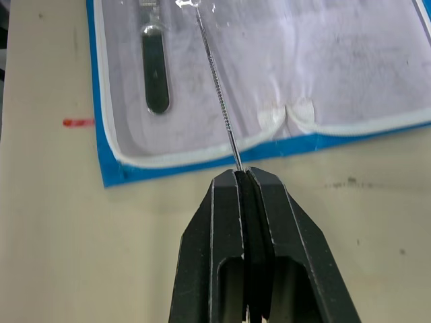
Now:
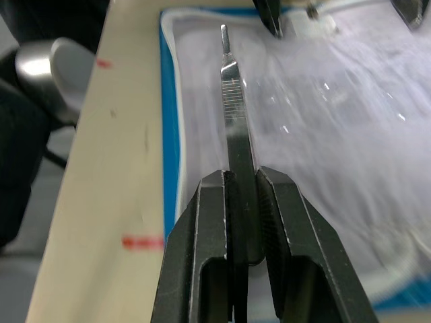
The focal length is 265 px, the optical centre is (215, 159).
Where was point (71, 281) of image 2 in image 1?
[25, 152]
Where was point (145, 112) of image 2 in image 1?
[71, 14]
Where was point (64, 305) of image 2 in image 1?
[23, 167]
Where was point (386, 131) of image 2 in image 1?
[284, 27]
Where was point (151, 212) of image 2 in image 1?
[84, 100]
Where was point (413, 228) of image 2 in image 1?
[286, 104]
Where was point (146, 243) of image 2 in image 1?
[82, 123]
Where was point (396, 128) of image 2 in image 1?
[293, 25]
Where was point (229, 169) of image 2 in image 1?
[144, 61]
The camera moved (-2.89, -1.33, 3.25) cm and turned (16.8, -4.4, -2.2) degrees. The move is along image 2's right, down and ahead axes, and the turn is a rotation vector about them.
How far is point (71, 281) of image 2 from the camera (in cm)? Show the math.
Match in image 1: (25, 152)
Lens distortion: small
Corrected for the turn = (25, 152) rotated by (-16.8, 4.4, 2.2) degrees = (48, 223)
Disparity in y = 223 − 281 = -58 px
Pixels from centre = 223 − 159 = 64 px
Depth = (focal length × move down − pixels from centre × move ahead) / disparity = (265 × (-1.33) − 64 × 3.25) / (-58) = (-352.45 − 208) / (-58) = -560.45 / (-58) = 9.7 cm
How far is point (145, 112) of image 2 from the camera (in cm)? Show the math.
Match in image 1: (71, 14)
Lens distortion: small
Corrected for the turn = (71, 14) rotated by (-16.8, 4.4, 2.2) degrees = (113, 102)
Disparity in x = 113 − 145 = -32 px
Pixels from centre = 113 − 215 = -102 px
Depth = (focal length × move right − pixels from centre × move ahead) / disparity = (265 × (-2.89) − (-102) × 3.25) / (-32) = (-765.85 − (-331.5)) / (-32) = -434.35 / (-32) = 13.6 cm
